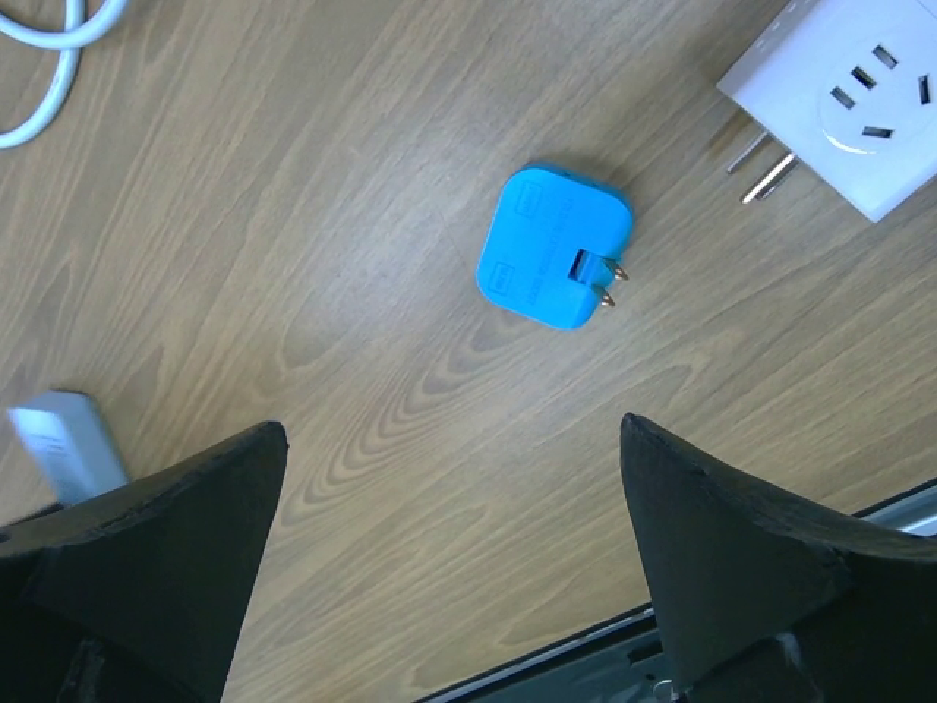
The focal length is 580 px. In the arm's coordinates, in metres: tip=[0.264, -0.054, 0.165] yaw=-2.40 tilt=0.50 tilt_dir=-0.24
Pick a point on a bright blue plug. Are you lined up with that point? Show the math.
Bright blue plug: at (549, 245)
Spot straight below the gripper: (542, 278)
Gap right in the image ≈ 0.004 m
Gap up in the image ≈ 0.016 m
Image right, in the arm's axes = (cos(yaw), sin(yaw)) = (cos(-2.40), sin(-2.40)) = (-0.737, -0.675)
Image up, in the arm's axes = (-sin(yaw), cos(yaw)) = (0.675, -0.737)
Move = gap right · image right + gap up · image up = 0.004 · (-0.737, -0.675) + 0.016 · (0.675, -0.737) = (0.008, -0.014) m
New position = tip + move = (0.264, -0.054) + (0.008, -0.014) = (0.272, -0.068) m
Distance to move = √(0.008² + (-0.014)²) = 0.016 m
Lined up (within 0.02 m)? 0.016 < 0.02, so yes
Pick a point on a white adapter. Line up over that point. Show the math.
White adapter: at (842, 95)
Spot straight below the gripper: (542, 278)
Gap right in the image ≈ 0.091 m
Gap up in the image ≈ 0.077 m
Image right, in the arm's axes = (cos(yaw), sin(yaw)) = (cos(-2.40), sin(-2.40)) = (-0.737, -0.675)
Image up, in the arm's axes = (-sin(yaw), cos(yaw)) = (0.675, -0.737)
Move = gap right · image right + gap up · image up = 0.091 · (-0.737, -0.675) + 0.077 · (0.675, -0.737) = (-0.015, -0.118) m
New position = tip + move = (0.264, -0.054) + (-0.015, -0.118) = (0.249, -0.172) m
Distance to move = √((-0.015)² + (-0.118)²) = 0.119 m
Lined up before moving (within 0.02 m)? 0.119 ≥ 0.02, so no
